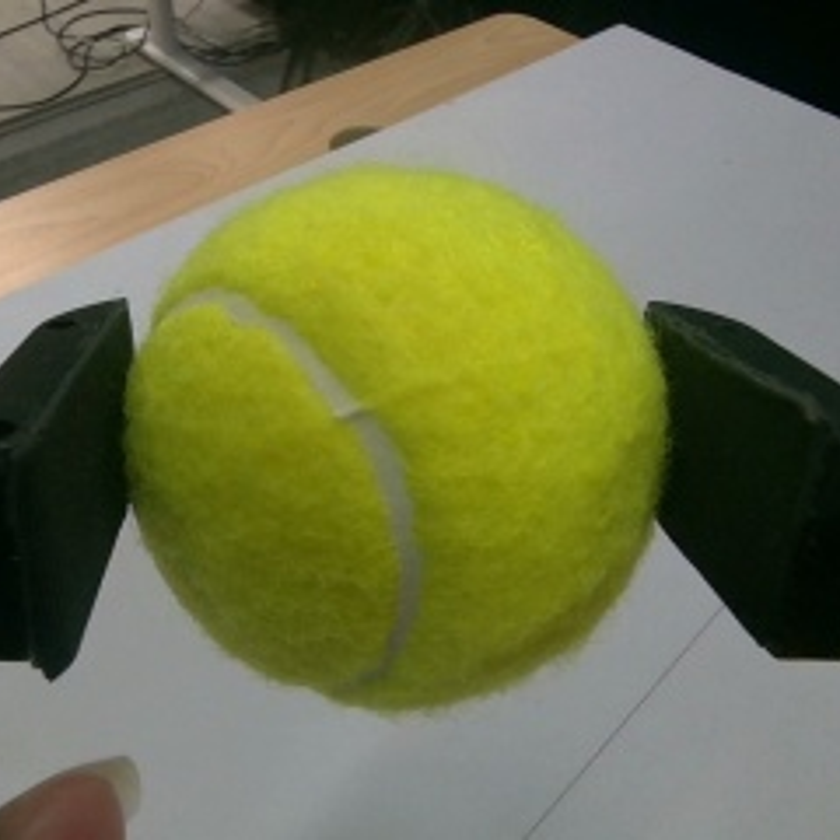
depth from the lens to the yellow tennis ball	0.079 m
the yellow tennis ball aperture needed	0.068 m
